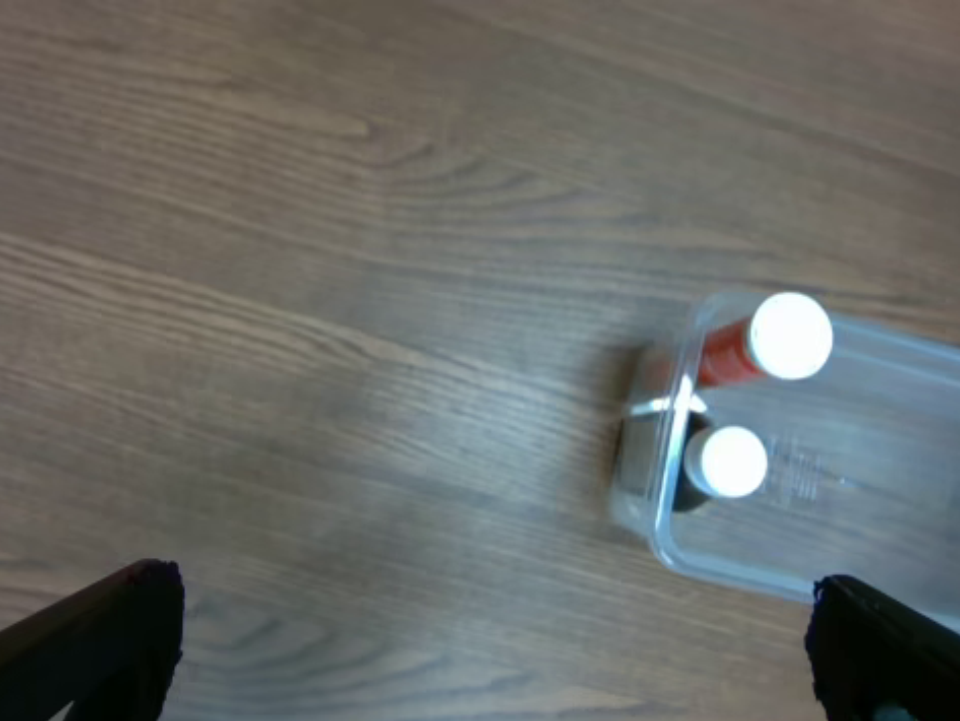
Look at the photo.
(1) To slide the container located at column 948, row 488 toward the centre of the photo, which side of it should I push, right or left?
Solution: right
(2) If you cut the picture in two and binned the half without the white cap located at column 723, row 449, which half, left or right, did you bin?
Solution: left
